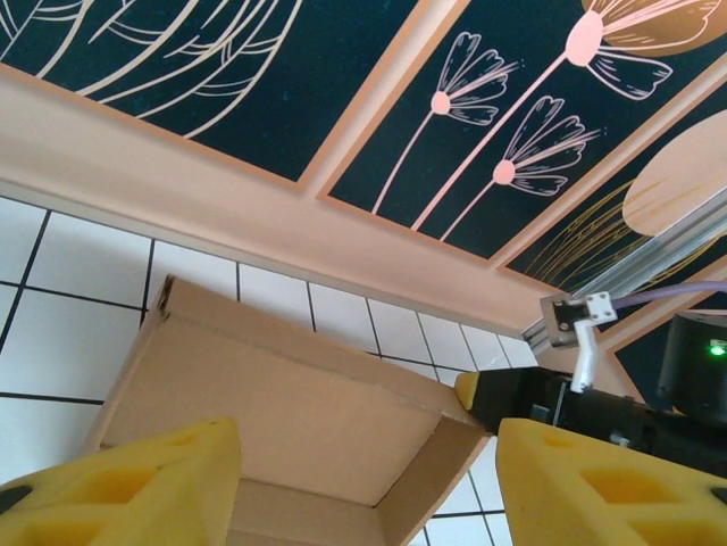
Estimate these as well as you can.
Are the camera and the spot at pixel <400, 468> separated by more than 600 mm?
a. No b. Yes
a
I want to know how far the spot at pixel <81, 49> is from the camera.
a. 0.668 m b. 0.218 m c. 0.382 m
c
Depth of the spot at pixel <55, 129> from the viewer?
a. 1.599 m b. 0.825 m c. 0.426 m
c
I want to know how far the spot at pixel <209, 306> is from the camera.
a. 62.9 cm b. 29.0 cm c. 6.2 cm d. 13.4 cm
b
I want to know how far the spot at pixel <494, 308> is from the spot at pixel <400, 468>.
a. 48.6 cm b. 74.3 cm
a
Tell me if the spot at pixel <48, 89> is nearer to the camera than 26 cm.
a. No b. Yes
a
